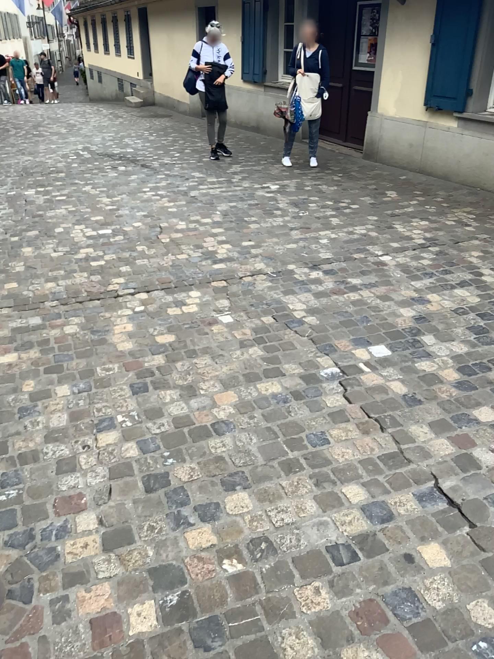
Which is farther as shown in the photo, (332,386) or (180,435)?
(332,386)

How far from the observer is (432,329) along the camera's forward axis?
2980mm

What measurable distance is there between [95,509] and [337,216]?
12.1 ft

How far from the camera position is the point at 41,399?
2.42 meters

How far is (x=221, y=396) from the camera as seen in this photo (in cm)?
244

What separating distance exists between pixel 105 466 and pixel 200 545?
0.52 meters

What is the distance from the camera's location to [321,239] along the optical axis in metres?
4.32

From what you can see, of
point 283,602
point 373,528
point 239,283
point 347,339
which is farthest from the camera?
point 239,283

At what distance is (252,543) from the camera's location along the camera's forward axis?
1.74 meters

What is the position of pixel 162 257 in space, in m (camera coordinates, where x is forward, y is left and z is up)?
(3.96, 0.61, 0.47)

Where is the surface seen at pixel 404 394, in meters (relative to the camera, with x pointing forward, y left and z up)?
(2.47, -0.71, -0.32)

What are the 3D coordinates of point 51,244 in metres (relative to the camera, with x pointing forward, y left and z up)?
(4.25, 1.51, 0.60)

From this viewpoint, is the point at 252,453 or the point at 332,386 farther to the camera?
the point at 332,386

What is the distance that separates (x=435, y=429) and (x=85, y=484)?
139cm

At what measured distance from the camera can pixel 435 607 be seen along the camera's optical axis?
154cm

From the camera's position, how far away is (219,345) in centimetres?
283

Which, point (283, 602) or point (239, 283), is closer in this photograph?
point (283, 602)

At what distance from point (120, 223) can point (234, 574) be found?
11.8 feet

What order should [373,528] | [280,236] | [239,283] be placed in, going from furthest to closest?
[280,236], [239,283], [373,528]

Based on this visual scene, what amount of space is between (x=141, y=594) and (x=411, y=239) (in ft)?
11.5

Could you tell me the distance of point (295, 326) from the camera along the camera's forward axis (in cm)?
300

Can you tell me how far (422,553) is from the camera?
5.59ft

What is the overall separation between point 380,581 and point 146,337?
1.72m
